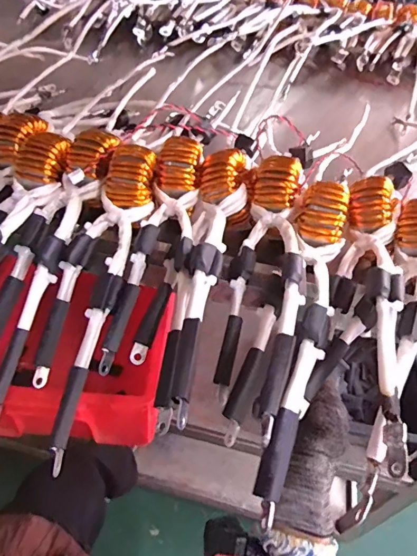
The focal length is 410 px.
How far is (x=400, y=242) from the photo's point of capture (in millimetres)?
382

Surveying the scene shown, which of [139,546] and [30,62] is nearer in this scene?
[30,62]

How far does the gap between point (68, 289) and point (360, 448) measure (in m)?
0.553

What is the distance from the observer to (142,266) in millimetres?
367

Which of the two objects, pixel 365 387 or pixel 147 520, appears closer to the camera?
pixel 365 387

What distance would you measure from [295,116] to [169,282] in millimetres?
464

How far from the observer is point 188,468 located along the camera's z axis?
103.7cm

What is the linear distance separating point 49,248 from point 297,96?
548 millimetres

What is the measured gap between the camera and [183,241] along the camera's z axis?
1.152 ft

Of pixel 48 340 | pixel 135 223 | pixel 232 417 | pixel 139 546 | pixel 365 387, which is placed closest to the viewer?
pixel 232 417

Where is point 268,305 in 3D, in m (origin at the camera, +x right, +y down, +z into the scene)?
(0.050, 0.023, 0.342)

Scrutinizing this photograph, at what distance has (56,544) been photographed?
506 millimetres

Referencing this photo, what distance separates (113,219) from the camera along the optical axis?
1.253 ft

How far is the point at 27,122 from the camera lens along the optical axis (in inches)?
16.77

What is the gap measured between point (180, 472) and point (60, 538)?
0.551 metres

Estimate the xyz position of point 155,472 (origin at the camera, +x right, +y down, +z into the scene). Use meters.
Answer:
(-0.127, 0.473, 1.000)

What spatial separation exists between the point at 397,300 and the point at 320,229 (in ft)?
0.321

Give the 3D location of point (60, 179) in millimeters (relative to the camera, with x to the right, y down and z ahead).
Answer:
(-147, -98, 409)

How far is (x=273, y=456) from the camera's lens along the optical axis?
27.0 centimetres

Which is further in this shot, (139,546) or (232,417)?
(139,546)

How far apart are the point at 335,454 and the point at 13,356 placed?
265mm

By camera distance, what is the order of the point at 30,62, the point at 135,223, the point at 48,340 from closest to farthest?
the point at 48,340, the point at 135,223, the point at 30,62

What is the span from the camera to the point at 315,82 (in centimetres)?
75.5
